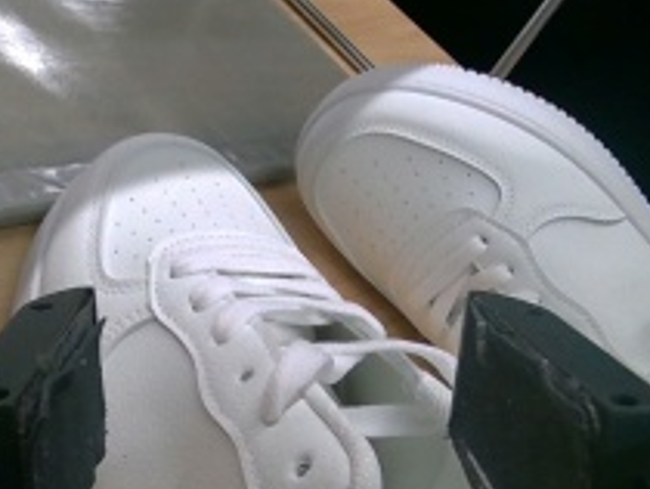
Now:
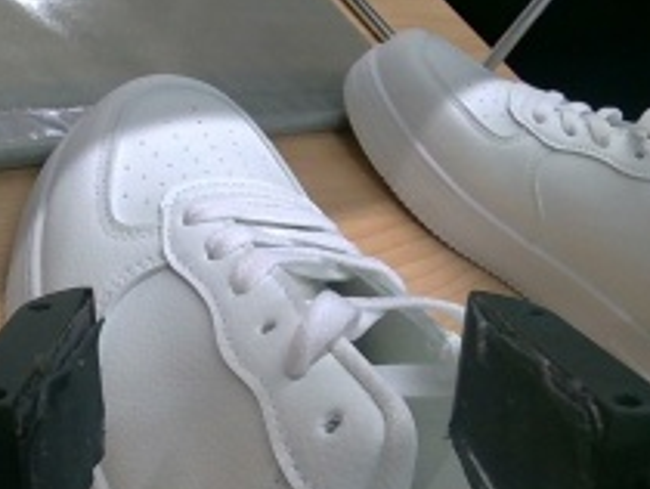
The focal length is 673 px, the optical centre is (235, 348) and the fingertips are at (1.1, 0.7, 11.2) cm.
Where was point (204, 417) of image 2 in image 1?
[188, 463]
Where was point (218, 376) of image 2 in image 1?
[200, 423]
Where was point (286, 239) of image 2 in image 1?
[267, 288]
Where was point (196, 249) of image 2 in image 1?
[181, 301]
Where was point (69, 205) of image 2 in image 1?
[63, 261]
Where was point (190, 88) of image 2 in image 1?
[179, 145]
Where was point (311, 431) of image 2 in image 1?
[283, 476]
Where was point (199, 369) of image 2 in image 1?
[184, 417]
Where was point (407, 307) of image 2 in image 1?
[384, 350]
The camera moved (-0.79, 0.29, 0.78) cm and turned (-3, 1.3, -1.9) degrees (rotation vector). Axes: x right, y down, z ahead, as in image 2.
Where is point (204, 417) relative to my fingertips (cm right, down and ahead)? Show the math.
Same point in image 1: (188, 463)
Lens distortion: small
With the camera's turn undone = (188, 463) rotated by (3, -1.3, 1.9) degrees = (170, 425)
Parallax in x = 170 - 204 = -34 px
Pixels from centre = 170 - 235 = -65 px
Depth = (focal length · move right - pixels from centre · move ahead) / parallax = (673 · (-0.79) - (-65) · 0.78) / (-34) = (-531.67 - (-50.7)) / (-34) = -480.97 / (-34) = 14.1 cm
Right of the camera = (x - centre x) · depth / focal length = (204 - 235) · 14.1 / 673 = -0.6 cm
Down from the camera = (y - centre y) · depth / focal length = (417 - 348) · 14.1 / 673 = 1.4 cm
From the fingertips = (right, down, depth) - fingertips = (-0.6, 1.4, 14.1) - (1.1, 0.7, 11.2) = (-1.7, 0.7, 2.9) cm
If I closed now, would that point be between the fingertips? no
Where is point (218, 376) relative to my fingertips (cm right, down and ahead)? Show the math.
Same point in image 1: (200, 423)
Lens distortion: small
With the camera's turn undone = (200, 423) rotated by (3, -1.3, 1.9) degrees = (183, 386)
Parallax in x = 183 - 218 = -35 px
Pixels from centre = 183 - 235 = -52 px
Depth = (focal length · move right - pixels from centre · move ahead) / parallax = (673 · (-0.79) - (-52) · 0.78) / (-35) = (-531.67 - (-40.56)) / (-35) = -491.11 / (-35) = 14.0 cm
Right of the camera = (x - centre x) · depth / focal length = (218 - 235) · 14.0 / 673 = -0.4 cm
Down from the camera = (y - centre y) · depth / focal length = (376 - 348) · 14.0 / 673 = 0.6 cm
From the fingertips = (right, down, depth) - fingertips = (-0.4, 0.6, 14.0) - (1.1, 0.7, 11.2) = (-1.5, -0.1, 2.8) cm
If I closed now, would that point be between the fingertips? no
